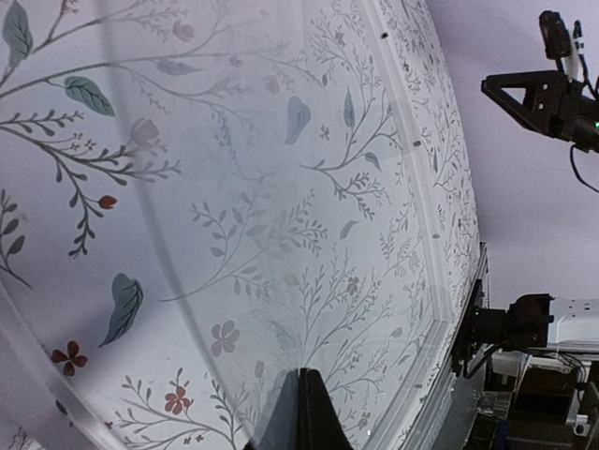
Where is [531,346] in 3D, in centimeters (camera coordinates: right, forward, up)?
(36.5, 37.7, -19.5)

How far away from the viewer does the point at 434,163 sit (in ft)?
1.168

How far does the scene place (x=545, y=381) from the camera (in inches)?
111.90

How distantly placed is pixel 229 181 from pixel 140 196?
0.043 meters

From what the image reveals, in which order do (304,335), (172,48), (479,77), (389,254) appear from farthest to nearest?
(479,77) → (389,254) → (304,335) → (172,48)

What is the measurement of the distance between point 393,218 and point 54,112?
24.5 cm

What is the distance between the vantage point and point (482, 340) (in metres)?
0.447

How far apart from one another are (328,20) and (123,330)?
0.233 meters

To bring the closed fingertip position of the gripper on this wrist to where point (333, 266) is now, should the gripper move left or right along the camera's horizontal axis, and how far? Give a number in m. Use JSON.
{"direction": "right", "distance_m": 0.023}

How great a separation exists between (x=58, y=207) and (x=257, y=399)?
12.8cm

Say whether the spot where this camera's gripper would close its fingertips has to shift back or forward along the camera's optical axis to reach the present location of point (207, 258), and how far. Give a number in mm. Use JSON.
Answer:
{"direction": "forward", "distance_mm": 37}

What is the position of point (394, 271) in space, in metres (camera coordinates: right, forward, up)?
(0.084, 0.261, -0.043)

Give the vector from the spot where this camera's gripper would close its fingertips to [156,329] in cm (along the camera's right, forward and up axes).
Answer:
(-5.4, 1.7, 1.0)

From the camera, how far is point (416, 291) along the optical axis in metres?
0.300

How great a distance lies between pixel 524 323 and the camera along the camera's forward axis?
0.389m

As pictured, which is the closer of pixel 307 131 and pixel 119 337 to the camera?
pixel 119 337

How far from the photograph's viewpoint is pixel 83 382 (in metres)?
0.086

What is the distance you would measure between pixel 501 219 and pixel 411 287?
0.428 meters

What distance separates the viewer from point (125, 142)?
104 mm

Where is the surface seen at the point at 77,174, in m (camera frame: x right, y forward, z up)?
(-0.075, 0.091, 0.016)

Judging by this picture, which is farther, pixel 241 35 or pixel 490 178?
pixel 490 178

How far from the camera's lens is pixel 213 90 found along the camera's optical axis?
134mm

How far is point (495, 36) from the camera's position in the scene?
16.61 inches

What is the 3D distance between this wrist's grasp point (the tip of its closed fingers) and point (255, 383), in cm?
6.4

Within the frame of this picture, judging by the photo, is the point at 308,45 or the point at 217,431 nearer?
the point at 217,431

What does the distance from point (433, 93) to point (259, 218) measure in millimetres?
353

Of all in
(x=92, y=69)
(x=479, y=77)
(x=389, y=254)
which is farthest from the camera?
(x=479, y=77)
